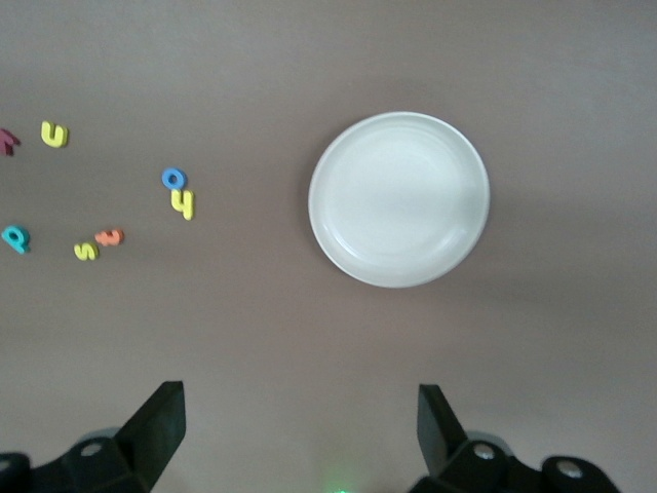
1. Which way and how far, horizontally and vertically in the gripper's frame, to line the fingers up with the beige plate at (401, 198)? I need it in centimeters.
right by 9.5 cm, then up by 8.2 cm
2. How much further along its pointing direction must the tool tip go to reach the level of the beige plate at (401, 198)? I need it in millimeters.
around 306 mm
